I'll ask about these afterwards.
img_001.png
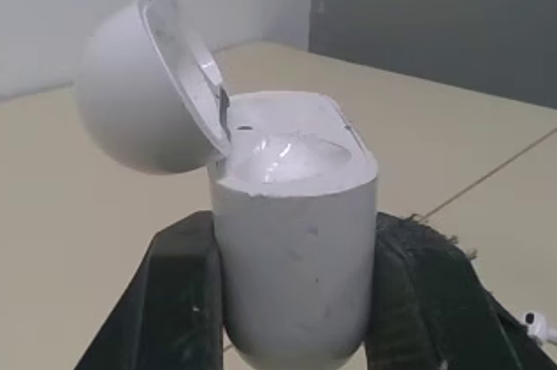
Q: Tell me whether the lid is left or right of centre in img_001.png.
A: left
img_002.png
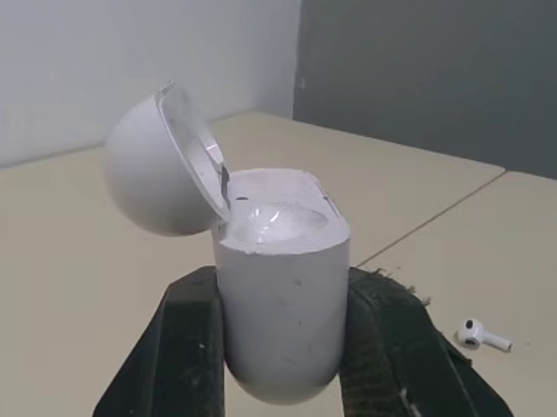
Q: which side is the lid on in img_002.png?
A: left
